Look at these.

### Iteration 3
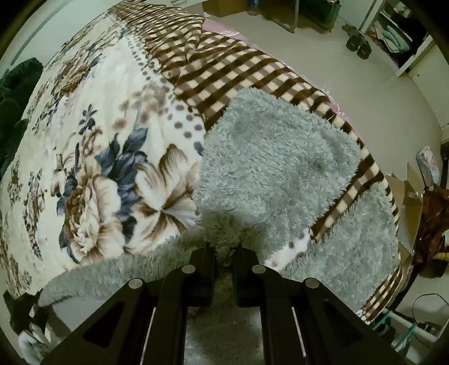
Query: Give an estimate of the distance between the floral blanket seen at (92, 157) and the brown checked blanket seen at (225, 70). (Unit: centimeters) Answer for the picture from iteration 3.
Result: 25.7

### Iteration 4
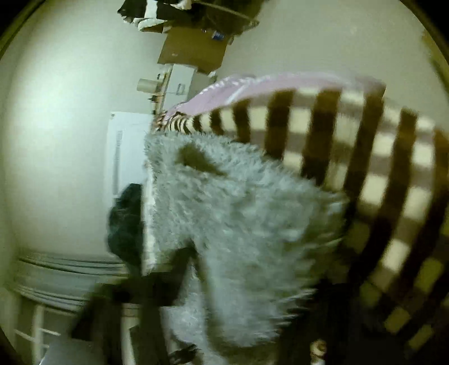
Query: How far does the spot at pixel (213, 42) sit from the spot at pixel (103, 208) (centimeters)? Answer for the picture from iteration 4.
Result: 235.9
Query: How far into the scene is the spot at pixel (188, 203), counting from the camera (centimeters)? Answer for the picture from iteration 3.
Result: 19.5
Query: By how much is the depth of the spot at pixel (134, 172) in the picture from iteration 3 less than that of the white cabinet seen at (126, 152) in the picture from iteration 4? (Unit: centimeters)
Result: 150.6
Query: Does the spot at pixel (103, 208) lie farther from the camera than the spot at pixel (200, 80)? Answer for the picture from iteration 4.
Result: yes
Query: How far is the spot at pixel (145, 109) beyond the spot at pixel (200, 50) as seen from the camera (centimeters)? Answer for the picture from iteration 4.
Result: 40.9
